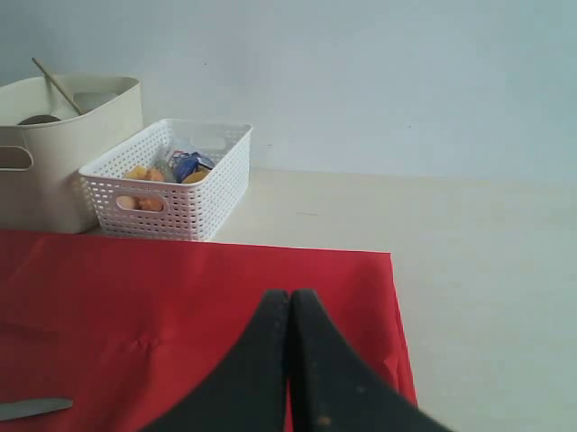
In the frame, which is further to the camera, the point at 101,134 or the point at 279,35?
the point at 279,35

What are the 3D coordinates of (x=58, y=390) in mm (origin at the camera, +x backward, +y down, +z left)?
(-331, 142, 169)

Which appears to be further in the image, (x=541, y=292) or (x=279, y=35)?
(x=279, y=35)

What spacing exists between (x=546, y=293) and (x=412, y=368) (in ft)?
0.60

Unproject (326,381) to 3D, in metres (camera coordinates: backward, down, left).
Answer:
(-0.074, 0.030, -0.007)

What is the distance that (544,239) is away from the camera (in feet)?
1.75

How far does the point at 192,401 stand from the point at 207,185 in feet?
1.40

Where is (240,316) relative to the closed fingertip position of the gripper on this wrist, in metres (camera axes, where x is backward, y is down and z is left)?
(-0.279, 0.072, 0.043)

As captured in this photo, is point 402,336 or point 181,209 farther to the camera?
point 181,209

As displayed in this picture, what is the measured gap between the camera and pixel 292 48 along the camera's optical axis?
24.45 inches

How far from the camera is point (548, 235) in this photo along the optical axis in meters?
0.54

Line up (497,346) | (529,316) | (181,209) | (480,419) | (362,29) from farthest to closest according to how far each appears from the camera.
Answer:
(362,29), (181,209), (529,316), (497,346), (480,419)

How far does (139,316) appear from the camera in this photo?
0.40 m

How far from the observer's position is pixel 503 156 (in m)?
0.66

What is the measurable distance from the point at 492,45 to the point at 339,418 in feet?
2.05

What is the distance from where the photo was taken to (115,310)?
405 mm

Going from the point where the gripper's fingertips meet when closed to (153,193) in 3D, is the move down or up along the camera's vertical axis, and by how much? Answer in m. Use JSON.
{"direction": "up", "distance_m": 0.038}

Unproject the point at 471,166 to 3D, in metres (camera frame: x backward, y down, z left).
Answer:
(-0.672, -0.047, -0.277)

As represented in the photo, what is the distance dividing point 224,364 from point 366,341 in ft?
1.02

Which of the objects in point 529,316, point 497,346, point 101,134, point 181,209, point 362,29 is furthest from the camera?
point 362,29

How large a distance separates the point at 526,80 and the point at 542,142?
0.10 m

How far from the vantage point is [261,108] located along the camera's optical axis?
2.205 feet

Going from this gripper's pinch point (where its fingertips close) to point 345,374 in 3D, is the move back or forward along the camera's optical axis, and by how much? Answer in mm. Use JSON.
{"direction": "back", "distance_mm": 43}

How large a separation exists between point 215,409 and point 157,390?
0.30 metres

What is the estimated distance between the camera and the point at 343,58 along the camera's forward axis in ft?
2.02

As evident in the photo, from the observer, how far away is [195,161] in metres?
0.59

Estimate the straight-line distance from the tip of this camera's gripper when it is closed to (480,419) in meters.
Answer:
0.27
